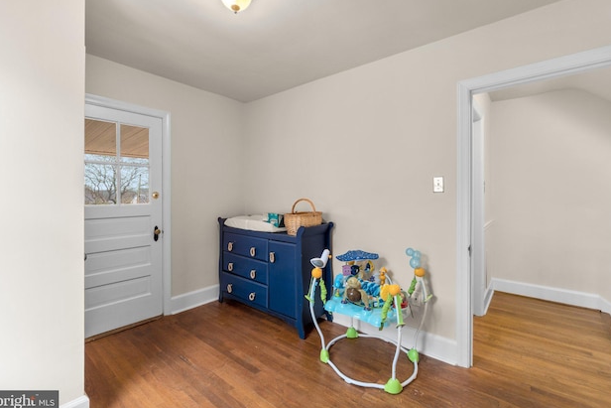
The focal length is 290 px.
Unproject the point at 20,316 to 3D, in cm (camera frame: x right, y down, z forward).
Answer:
(-139, 55, 142)

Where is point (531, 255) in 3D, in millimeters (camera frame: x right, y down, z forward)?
(2702, 616, 3429)

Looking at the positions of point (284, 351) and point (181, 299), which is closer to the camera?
point (284, 351)

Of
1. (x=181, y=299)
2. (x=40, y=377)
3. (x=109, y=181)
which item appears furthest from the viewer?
(x=181, y=299)

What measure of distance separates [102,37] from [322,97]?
1797 mm

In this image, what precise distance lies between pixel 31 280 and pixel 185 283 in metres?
1.69

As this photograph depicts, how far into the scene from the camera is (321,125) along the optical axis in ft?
9.25

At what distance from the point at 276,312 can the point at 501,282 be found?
289cm

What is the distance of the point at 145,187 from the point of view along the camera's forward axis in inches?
109

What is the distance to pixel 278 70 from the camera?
263 cm

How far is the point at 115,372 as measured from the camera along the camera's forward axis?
1975 millimetres

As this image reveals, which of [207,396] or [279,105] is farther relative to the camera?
[279,105]

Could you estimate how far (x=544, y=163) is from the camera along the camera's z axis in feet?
10.9

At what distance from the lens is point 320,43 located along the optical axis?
2145 millimetres

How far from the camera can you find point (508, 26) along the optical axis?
5.97 ft

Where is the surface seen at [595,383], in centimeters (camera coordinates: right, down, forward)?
(186, 115, 184)

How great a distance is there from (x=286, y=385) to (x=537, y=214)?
3.41 m

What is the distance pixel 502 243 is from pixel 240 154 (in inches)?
137

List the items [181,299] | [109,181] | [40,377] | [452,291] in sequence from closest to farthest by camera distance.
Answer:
1. [40,377]
2. [452,291]
3. [109,181]
4. [181,299]

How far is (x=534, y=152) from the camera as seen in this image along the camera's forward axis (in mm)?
3363

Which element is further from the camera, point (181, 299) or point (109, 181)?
point (181, 299)

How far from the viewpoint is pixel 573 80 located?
2.94 metres

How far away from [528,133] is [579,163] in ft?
1.94
